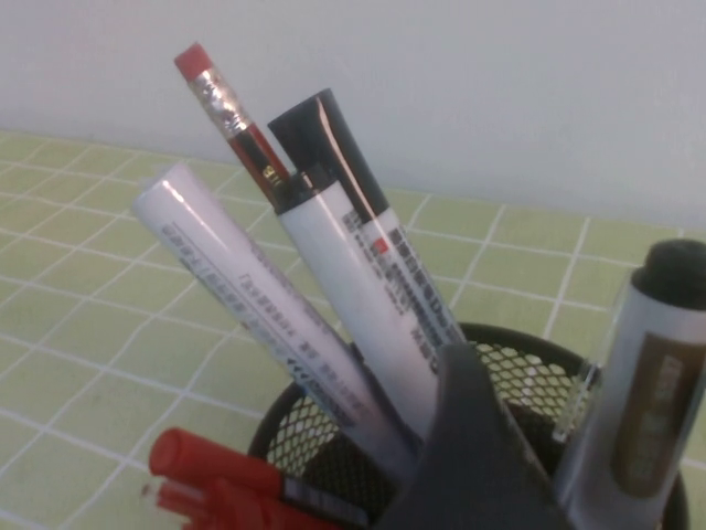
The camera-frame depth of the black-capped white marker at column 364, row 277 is 0.142 m.
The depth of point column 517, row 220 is 0.408 m.
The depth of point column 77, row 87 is 0.537 m.
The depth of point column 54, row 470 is 0.283 m.
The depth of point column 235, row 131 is 0.143 m.
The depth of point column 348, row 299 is 0.144 m.
